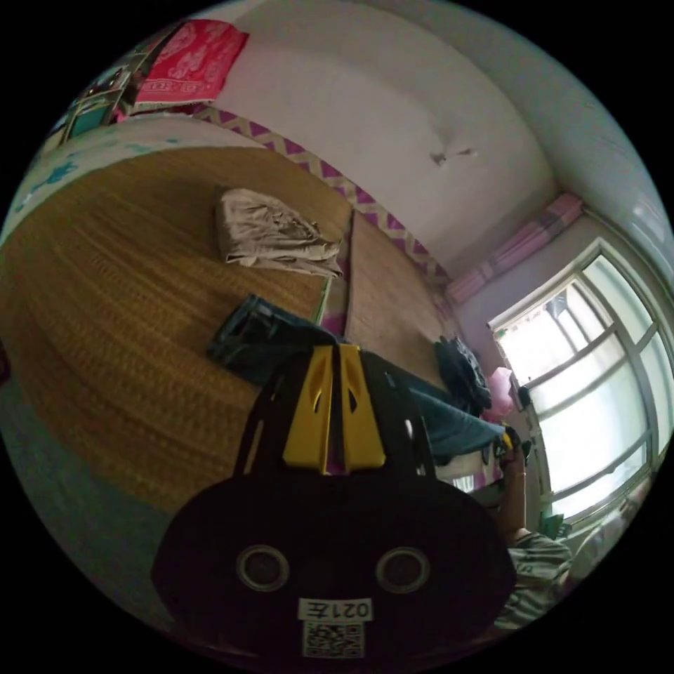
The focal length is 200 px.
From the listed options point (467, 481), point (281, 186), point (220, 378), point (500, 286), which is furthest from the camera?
point (500, 286)

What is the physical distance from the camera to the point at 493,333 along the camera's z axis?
5.451ft

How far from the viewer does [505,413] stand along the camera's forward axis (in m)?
1.102

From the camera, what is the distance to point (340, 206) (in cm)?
126.6

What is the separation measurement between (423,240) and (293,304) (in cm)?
201.1

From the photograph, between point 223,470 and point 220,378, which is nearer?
point 223,470

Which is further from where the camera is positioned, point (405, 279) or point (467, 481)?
point (405, 279)

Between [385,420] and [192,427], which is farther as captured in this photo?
[192,427]

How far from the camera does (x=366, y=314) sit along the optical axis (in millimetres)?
703

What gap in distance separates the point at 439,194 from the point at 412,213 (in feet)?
1.169

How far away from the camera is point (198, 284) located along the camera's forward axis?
32.7 centimetres

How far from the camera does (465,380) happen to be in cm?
84.8

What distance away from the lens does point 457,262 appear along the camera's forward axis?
6.583 feet

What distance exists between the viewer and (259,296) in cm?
39.1

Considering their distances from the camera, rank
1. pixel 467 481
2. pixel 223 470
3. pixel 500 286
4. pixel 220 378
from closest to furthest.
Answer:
1. pixel 223 470
2. pixel 220 378
3. pixel 467 481
4. pixel 500 286

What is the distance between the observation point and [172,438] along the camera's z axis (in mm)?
193

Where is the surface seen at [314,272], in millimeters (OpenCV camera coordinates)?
(-79, -219, 585)

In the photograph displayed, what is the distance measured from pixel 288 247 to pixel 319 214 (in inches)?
22.53

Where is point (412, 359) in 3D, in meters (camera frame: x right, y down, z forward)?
(0.291, 0.063, 0.769)

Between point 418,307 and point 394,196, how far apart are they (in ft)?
4.114

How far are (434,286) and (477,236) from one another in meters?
0.799

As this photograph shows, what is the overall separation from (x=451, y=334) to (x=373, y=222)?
131.8 cm

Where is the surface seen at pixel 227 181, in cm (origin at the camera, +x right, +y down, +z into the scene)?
(-45.4, -65.1, 55.2)
